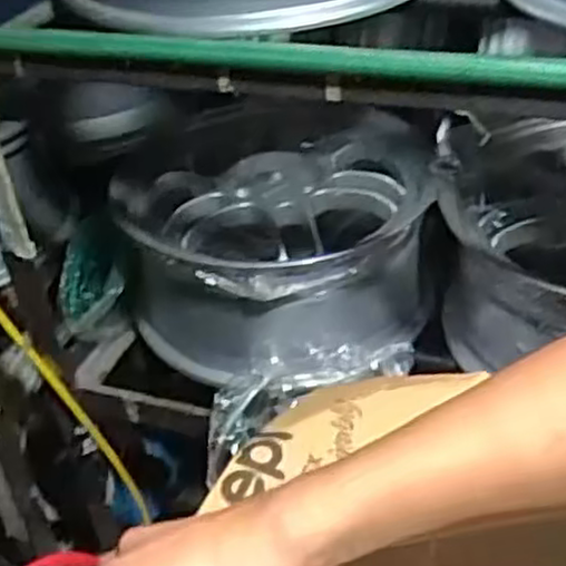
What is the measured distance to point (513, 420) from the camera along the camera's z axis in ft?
1.31

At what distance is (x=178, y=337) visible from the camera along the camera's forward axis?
44.01 inches

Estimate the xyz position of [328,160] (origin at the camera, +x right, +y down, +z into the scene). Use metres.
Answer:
(0.070, -0.192, 1.265)

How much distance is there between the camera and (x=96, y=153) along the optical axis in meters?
1.68

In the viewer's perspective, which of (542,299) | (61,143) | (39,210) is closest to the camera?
(542,299)

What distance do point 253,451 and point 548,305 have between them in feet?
1.71

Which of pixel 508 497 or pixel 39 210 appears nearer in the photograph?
pixel 508 497

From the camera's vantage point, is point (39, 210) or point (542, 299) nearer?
point (542, 299)

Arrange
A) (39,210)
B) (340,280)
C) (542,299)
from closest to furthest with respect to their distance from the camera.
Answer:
(542,299)
(340,280)
(39,210)

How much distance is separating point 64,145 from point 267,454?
126.5 centimetres

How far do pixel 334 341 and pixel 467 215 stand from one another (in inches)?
9.74

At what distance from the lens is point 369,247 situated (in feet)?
3.42

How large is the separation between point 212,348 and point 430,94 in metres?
0.55

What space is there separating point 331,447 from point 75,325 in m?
0.71

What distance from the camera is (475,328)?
45.18 inches

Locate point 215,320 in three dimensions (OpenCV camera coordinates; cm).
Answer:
(-9.2, 5.0, 111.2)

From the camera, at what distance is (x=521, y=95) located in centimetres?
65.9

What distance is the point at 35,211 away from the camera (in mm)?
1373

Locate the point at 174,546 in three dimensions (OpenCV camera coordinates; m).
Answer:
(-0.053, 0.127, 0.402)

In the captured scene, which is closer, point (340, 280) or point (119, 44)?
point (119, 44)

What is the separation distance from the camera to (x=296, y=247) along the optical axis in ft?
3.67

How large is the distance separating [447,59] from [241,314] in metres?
0.54

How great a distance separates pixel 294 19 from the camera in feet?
2.62
